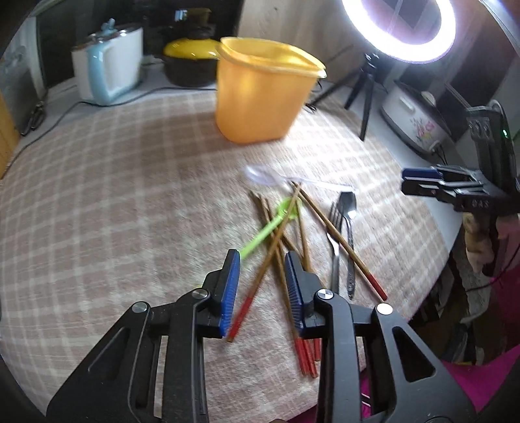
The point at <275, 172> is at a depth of 286 mm.
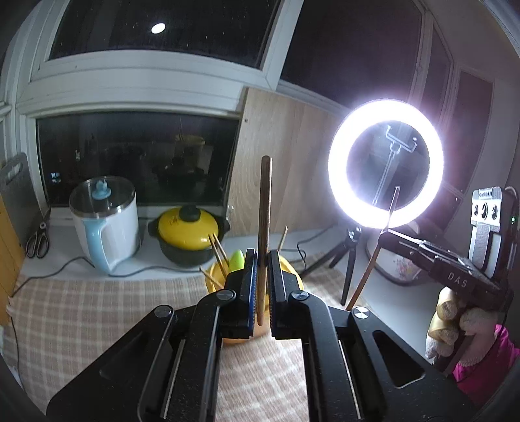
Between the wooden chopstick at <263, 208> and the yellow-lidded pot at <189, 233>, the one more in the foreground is the wooden chopstick.
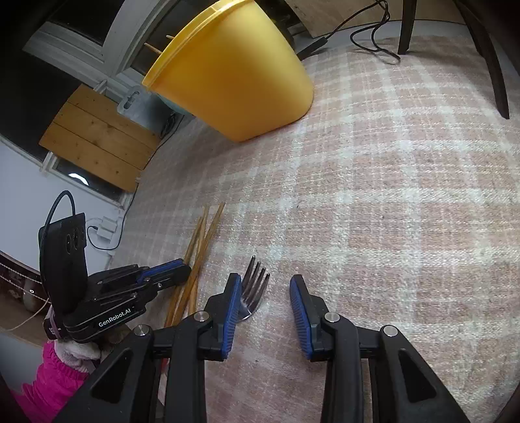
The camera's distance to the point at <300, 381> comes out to 95 mm.
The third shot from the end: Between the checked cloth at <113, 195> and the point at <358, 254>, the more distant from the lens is the point at <358, 254>.
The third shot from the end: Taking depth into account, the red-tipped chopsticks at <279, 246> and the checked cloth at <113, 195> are 217 mm apart.
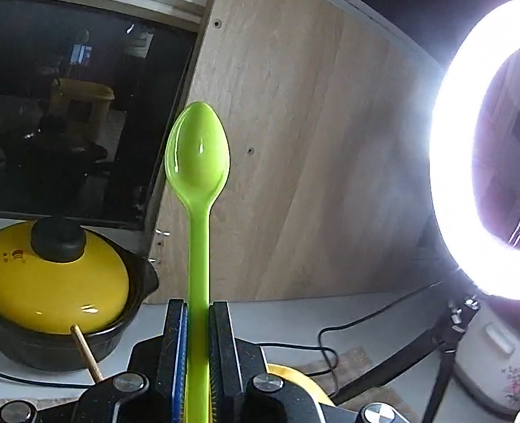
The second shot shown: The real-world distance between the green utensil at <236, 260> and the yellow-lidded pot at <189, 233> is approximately 158 mm.
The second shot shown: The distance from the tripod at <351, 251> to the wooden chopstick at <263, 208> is 384 mm.
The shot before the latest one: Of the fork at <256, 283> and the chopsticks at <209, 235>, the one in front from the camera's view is the fork.
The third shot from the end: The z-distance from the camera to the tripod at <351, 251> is 424 mm.
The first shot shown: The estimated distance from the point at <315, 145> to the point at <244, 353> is 339 mm.
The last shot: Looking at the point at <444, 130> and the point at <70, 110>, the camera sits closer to the point at <444, 130>.
